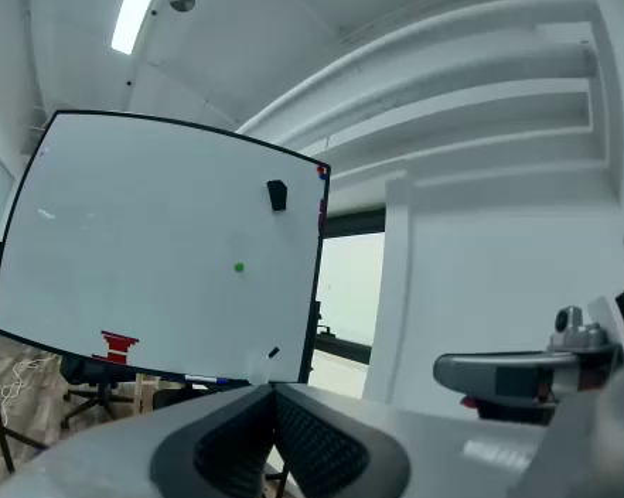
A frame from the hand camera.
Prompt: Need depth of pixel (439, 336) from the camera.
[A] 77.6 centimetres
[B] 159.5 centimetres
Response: A

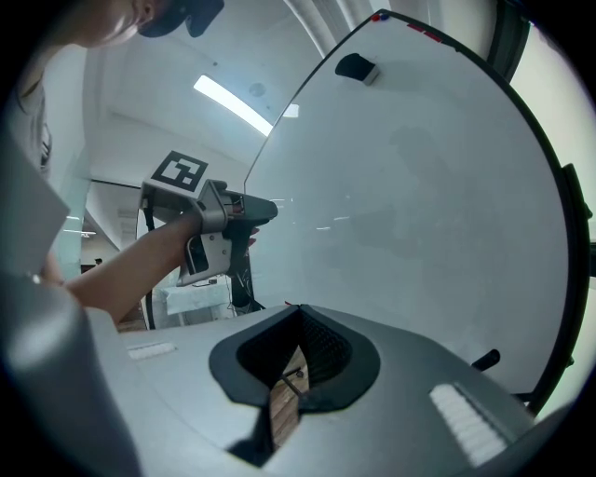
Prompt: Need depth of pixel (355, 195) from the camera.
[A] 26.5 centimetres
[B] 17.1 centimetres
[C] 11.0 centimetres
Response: A

